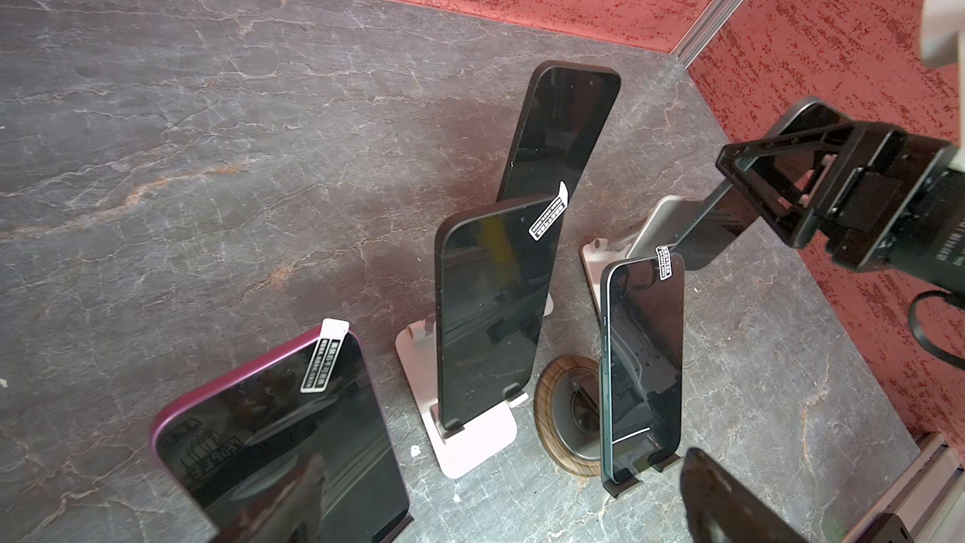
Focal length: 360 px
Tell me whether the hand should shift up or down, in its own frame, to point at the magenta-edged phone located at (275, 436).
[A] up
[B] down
B
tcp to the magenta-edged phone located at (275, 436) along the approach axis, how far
4 centimeters
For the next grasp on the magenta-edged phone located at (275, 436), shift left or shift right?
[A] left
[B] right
A
